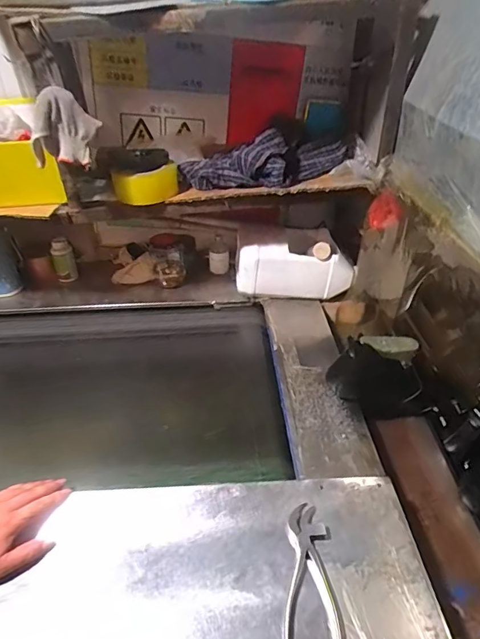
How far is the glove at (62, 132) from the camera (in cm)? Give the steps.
Edges: (59, 86), (59, 162)
Physical span ≈ 12.0 cm
Span in the image = 162 - 86 = 76 px
Focal length ≈ 440 px
Depth = focal length · physical span / span in the image = 440 · 12.0 / 76 = 69.5 cm
